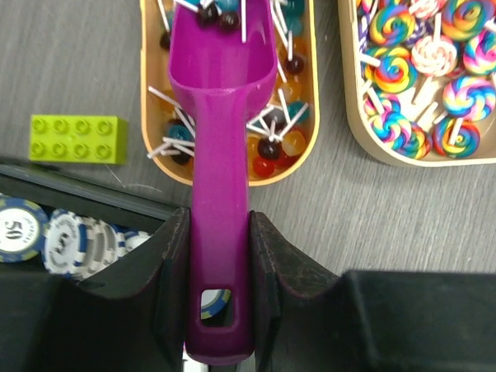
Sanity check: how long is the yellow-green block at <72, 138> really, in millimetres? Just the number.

67

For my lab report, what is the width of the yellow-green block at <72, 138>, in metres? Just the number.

0.031

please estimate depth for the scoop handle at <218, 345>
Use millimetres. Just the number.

107

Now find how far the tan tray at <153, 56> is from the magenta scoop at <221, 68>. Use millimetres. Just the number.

60

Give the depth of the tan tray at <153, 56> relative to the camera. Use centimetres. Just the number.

22.6

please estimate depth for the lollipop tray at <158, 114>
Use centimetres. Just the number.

22.6

